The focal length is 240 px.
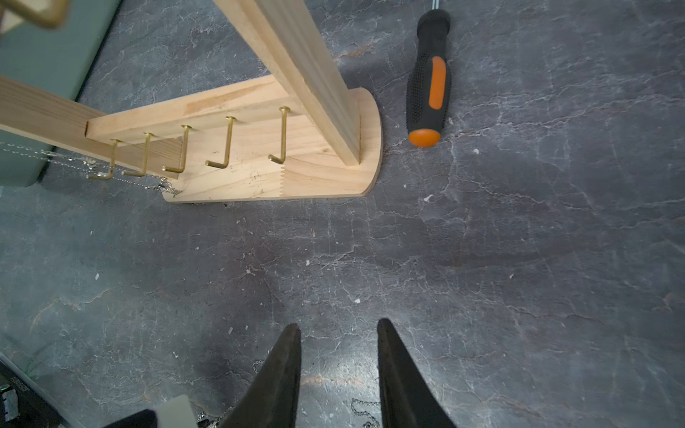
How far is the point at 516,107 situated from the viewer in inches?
6.96

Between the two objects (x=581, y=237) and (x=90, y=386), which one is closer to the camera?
(x=581, y=237)

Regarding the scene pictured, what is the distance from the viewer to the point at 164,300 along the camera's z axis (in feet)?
0.875

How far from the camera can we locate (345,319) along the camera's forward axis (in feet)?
0.646

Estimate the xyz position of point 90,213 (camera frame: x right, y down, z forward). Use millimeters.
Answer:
(-347, 9, 336)

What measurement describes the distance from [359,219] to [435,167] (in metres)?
0.072

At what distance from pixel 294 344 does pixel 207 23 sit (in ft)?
1.251

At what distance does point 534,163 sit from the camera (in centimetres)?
16.8

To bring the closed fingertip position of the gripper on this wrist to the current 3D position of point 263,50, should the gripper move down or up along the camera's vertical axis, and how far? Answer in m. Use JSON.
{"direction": "up", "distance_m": 0.106}

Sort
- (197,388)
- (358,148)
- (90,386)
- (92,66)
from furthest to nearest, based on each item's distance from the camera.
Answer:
(92,66) > (90,386) > (197,388) > (358,148)

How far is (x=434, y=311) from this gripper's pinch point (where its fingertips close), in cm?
11.0

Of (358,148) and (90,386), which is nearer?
(358,148)

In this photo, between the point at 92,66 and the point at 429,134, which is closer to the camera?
the point at 429,134

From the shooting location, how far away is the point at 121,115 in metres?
0.183

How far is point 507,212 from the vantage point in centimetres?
16.9

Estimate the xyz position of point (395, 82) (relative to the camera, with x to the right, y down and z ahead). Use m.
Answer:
(0.052, -0.103, 0.212)

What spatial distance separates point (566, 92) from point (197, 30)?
0.402 meters

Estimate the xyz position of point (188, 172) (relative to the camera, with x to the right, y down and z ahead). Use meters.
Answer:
(-0.165, -0.036, 0.266)

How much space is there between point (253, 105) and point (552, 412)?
0.252 metres

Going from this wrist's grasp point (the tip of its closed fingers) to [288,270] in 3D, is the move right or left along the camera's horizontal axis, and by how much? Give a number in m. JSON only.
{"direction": "left", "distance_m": 0.046}

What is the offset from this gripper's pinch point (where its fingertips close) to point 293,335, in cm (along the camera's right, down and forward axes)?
(-1.7, -0.7, -0.7)

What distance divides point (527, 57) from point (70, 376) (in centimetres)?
57.9

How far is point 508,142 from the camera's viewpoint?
17.5cm

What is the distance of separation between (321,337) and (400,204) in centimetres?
12.3

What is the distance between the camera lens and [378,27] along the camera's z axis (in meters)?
0.226

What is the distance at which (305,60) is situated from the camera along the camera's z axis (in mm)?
107

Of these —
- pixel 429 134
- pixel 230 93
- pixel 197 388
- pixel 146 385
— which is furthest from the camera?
pixel 146 385
